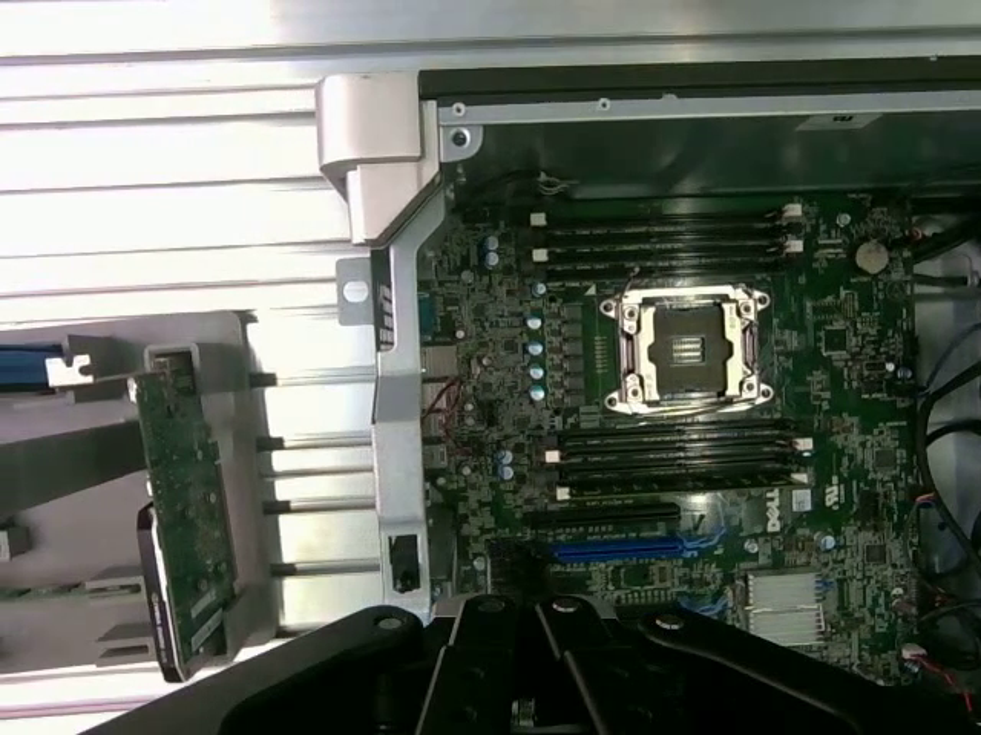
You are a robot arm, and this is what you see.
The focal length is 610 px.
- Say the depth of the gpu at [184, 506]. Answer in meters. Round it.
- 0.31 m.
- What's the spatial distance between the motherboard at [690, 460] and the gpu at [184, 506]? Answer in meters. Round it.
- That's roughly 0.28 m.
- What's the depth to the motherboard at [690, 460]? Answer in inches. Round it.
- Around 14 in.
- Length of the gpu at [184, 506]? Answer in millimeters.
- Roughly 164 mm.
